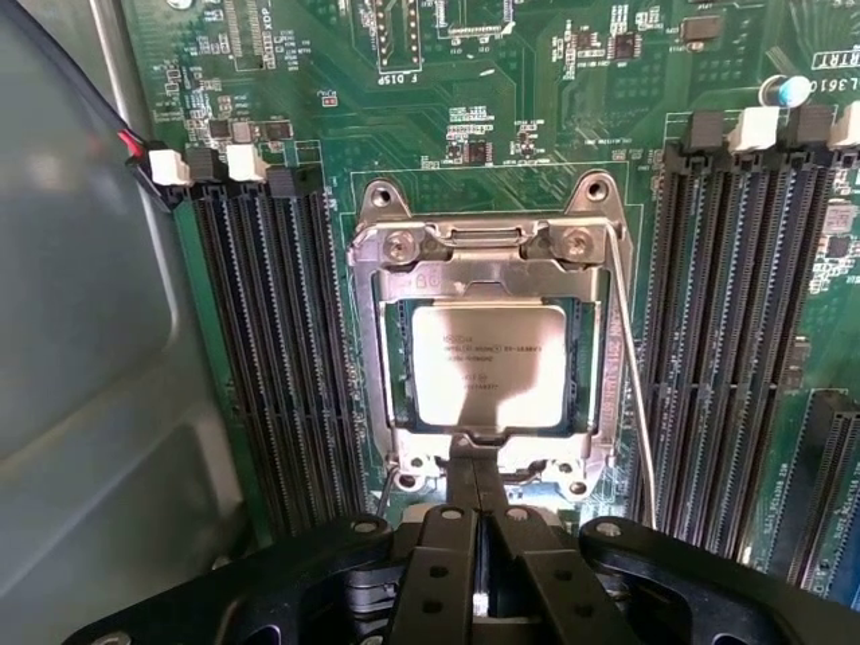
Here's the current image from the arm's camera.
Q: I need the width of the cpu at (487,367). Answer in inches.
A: 1.7 inches.
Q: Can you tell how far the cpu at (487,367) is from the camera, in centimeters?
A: 15.0 centimeters.
